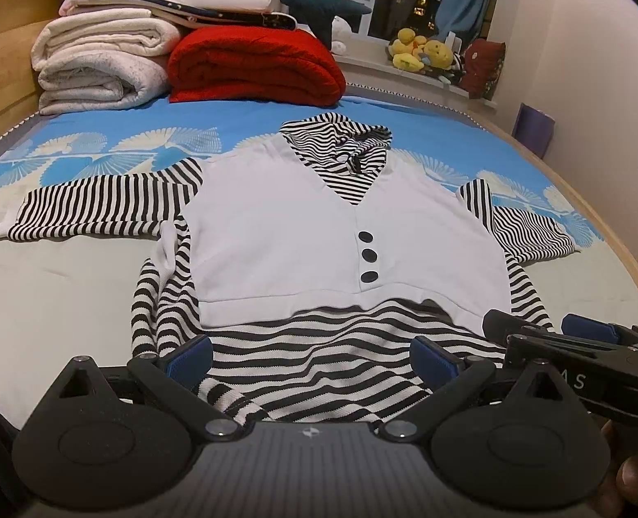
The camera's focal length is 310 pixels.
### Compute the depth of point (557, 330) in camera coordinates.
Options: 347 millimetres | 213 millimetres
347 millimetres

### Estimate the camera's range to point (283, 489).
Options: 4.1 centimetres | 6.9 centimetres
4.1 centimetres

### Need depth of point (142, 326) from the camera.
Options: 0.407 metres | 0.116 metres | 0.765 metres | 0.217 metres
0.217 metres

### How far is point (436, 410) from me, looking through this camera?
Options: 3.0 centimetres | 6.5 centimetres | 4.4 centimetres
6.5 centimetres

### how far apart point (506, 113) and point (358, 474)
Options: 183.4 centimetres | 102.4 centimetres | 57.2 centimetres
183.4 centimetres

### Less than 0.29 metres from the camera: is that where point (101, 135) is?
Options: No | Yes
No

